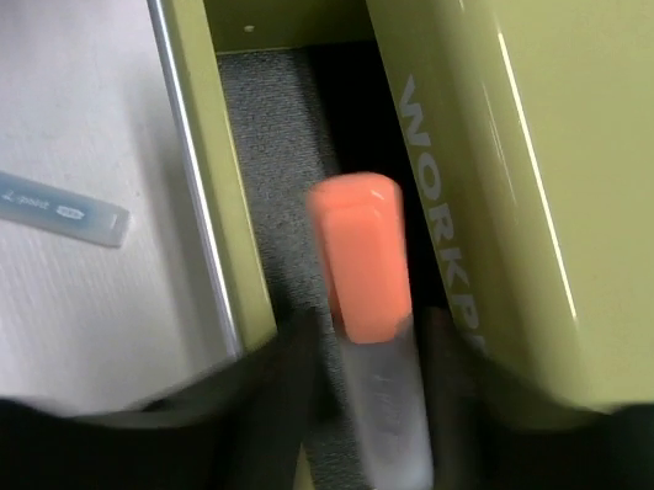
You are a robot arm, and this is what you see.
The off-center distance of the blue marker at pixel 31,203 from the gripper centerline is 196 millimetres to the left.
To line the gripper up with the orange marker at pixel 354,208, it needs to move 4 millimetres to the left.
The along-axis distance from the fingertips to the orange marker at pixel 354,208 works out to 6 millimetres.
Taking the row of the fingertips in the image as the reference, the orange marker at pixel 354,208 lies above it.
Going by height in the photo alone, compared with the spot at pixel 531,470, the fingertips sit higher.
